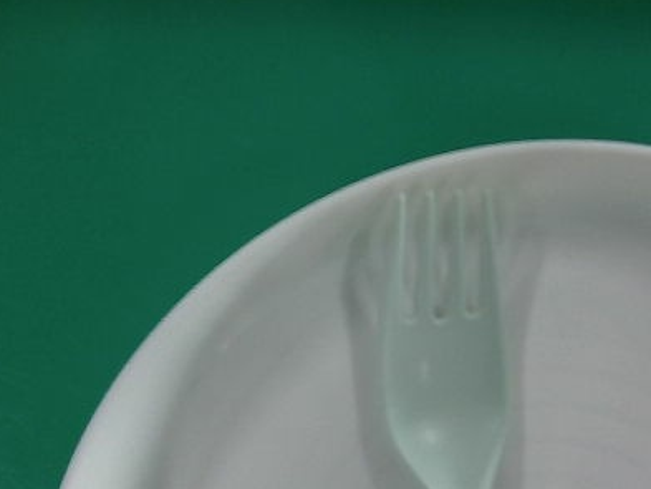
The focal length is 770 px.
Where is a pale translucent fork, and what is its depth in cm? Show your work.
Location: (443, 348)
Endpoints: (393, 438), (504, 432)
Size in the image = √((504 - 393)² + (438 - 432)²) = 111 px
Physical size ≈ 2.2 cm
Distance from the camera = focal length × physical size / size in the image = 770 × 2.2 / 111 = 15.3 cm
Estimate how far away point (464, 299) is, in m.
0.150
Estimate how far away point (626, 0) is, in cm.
15.4
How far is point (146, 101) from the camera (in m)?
0.153
